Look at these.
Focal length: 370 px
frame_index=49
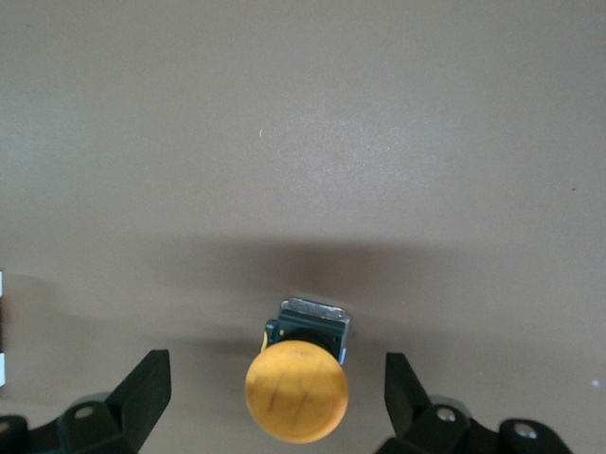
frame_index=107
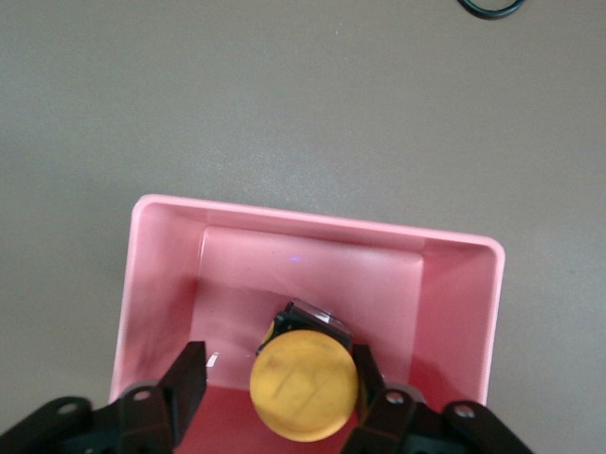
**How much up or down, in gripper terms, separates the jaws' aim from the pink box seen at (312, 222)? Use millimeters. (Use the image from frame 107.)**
up 63

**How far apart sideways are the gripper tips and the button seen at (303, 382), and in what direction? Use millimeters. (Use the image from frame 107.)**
right 10

